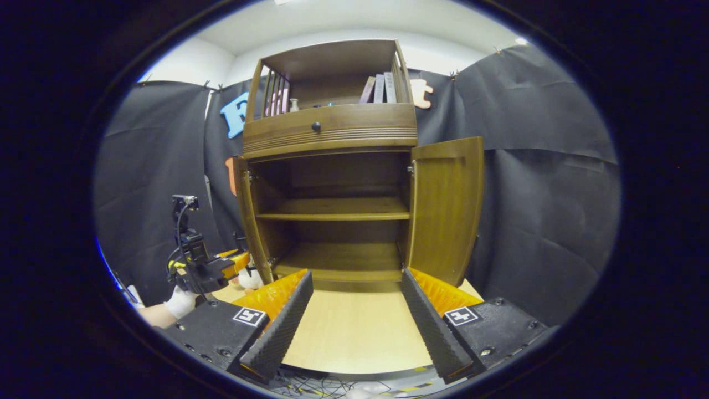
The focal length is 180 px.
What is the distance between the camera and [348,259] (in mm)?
764

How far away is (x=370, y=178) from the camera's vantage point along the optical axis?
2.831 feet

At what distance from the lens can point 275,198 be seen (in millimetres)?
691

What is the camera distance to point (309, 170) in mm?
849

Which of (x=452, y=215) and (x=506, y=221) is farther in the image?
(x=506, y=221)

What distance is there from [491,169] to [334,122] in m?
0.904

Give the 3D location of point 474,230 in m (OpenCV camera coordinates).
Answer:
(0.178, 0.046, 0.219)

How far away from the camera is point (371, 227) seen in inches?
36.09

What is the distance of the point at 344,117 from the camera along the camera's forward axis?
44.4cm

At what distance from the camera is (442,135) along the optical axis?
957 millimetres

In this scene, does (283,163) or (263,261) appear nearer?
(263,261)

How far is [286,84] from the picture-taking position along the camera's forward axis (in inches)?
28.03

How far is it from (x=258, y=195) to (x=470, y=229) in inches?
24.97

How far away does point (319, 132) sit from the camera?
460 millimetres

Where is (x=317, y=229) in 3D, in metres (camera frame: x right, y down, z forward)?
(-0.203, 0.158, 0.925)

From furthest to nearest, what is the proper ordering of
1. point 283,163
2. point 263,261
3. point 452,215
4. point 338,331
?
point 283,163 > point 263,261 > point 338,331 > point 452,215

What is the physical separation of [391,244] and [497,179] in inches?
28.53

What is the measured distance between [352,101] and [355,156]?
1.127ft

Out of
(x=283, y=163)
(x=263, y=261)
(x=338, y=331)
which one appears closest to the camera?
(x=338, y=331)

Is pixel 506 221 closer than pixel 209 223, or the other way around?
pixel 506 221

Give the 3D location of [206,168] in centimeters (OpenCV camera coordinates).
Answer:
(-98.4, -26.2, 83.2)

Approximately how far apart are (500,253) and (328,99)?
1.314 meters

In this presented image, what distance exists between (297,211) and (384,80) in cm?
72.4
